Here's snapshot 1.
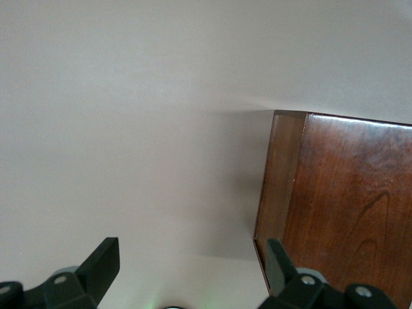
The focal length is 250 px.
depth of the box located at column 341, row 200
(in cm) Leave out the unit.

41.9

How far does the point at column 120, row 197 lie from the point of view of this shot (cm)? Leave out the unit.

65.0

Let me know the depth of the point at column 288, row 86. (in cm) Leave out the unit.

58.8

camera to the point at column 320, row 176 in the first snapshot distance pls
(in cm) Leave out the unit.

41.2

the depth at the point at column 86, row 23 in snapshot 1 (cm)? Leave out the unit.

57.0

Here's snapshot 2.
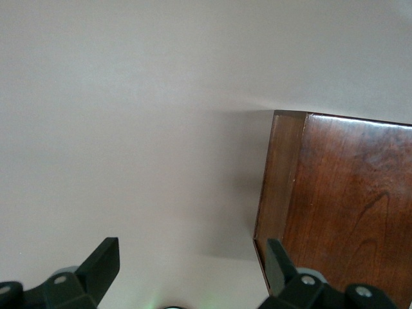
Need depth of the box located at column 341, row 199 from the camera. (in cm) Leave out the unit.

41.9

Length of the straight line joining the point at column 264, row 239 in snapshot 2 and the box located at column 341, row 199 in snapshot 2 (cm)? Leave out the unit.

20.2

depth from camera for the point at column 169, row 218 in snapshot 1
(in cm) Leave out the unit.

65.9

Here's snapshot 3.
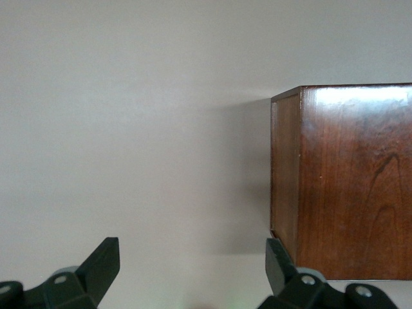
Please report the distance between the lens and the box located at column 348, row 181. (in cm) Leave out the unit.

41.8

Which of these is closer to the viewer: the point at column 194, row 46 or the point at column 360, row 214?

point at column 360, row 214

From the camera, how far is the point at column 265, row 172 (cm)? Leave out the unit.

63.4

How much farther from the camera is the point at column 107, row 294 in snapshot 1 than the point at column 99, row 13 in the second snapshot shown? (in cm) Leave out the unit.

14.4

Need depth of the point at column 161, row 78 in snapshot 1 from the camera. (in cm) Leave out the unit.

59.1

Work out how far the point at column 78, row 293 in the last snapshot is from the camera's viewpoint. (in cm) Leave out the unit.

8.7

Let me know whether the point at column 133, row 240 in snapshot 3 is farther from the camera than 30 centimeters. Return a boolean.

true

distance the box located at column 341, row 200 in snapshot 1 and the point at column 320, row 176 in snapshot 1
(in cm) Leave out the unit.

5.6

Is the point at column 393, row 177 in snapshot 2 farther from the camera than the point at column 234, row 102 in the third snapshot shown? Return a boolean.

false

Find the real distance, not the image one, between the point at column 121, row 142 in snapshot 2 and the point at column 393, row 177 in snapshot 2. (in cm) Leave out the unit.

56.9

